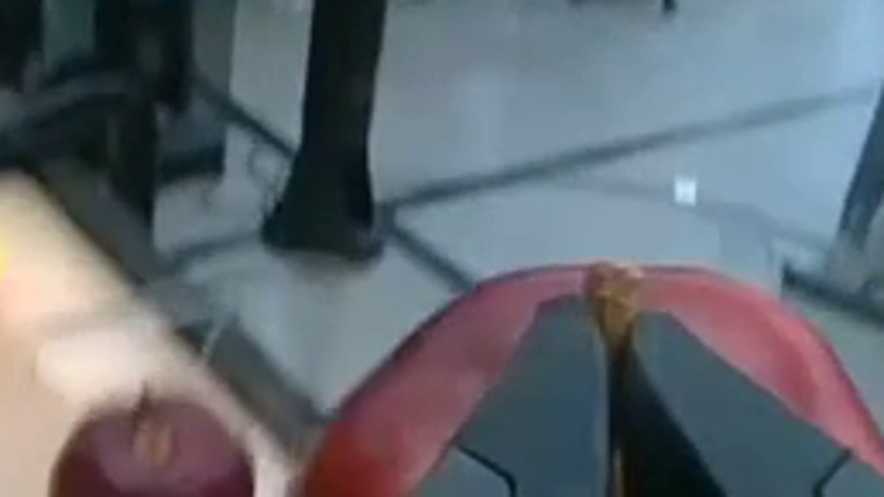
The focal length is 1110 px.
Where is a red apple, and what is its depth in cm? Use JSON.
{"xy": [149, 488], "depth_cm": 36.4}
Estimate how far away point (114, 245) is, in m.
0.62
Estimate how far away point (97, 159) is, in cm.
72.2
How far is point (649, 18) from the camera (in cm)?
431.3
